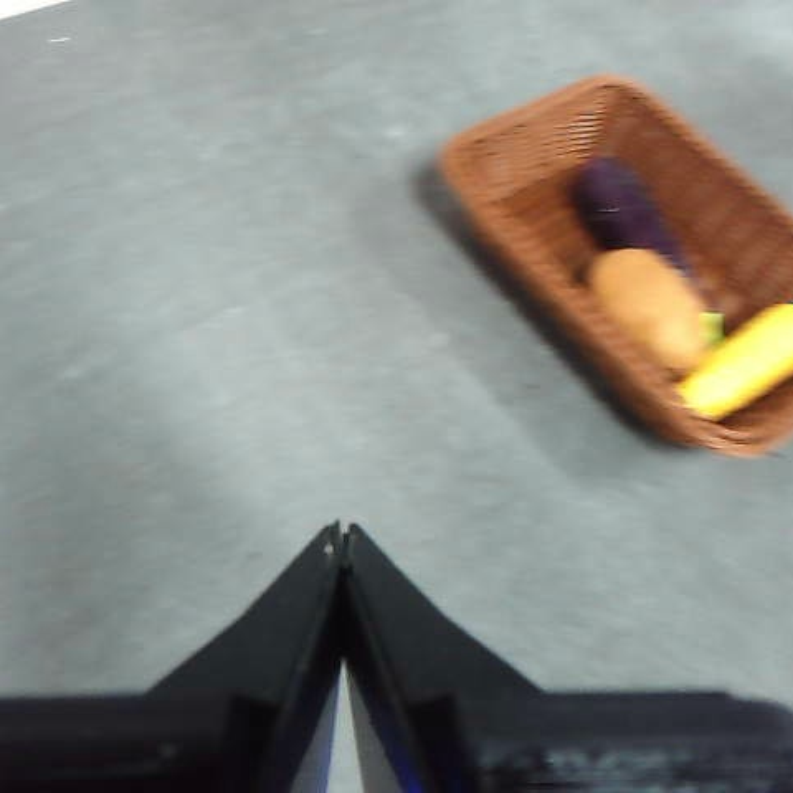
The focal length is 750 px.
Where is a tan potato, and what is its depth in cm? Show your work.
Position in the image: (638, 288)
Edge pixels: (603, 253), (702, 352)
Apparent size = √((702 − 603)² + (352 − 253)²) = 140 px
Physical size ≈ 9.4 cm
Distance from the camera = focal length × physical size ÷ apparent size = 750 × 9.4 ÷ 140 = 50.4 cm
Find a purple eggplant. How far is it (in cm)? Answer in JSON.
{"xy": [613, 202], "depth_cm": 55.5}
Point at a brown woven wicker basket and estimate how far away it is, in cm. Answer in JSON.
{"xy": [511, 166], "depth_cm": 57.8}
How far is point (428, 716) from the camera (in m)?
0.066
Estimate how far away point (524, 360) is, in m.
0.516
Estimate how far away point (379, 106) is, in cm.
64.2
